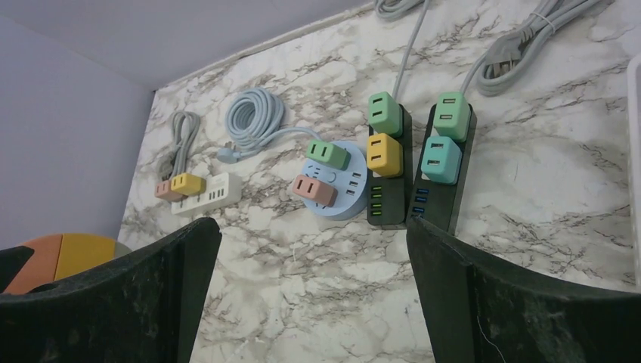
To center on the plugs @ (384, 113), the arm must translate right.
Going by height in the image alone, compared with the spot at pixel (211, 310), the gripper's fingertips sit higher.
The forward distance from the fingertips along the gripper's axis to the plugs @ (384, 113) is 22.0 cm.
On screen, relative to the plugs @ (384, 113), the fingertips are lower.
